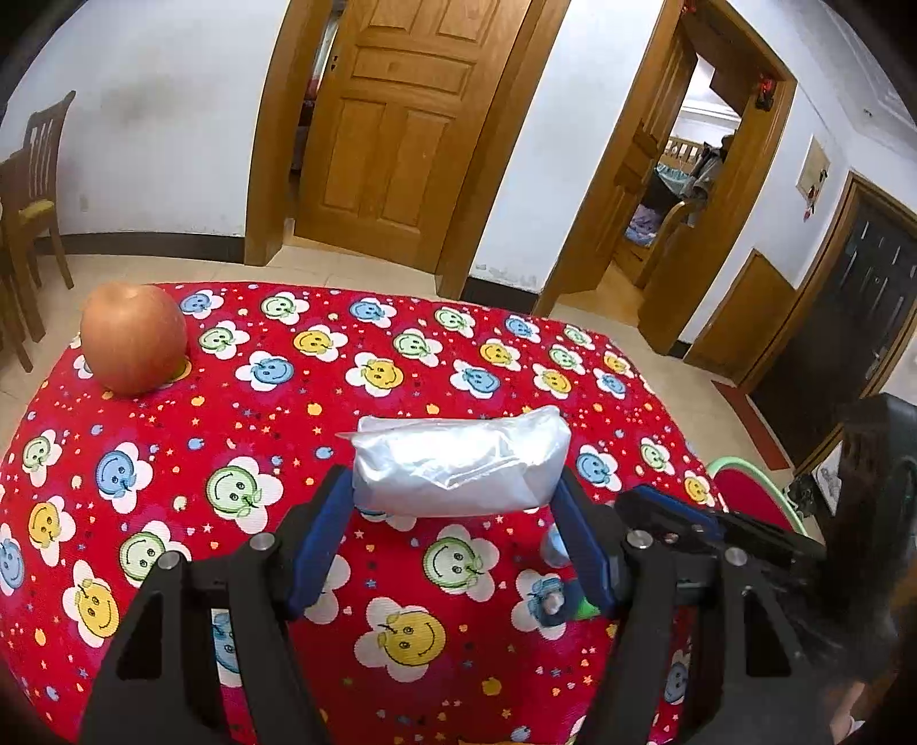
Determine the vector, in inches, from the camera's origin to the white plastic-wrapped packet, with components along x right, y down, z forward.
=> 0.1, 0.9, 4.0
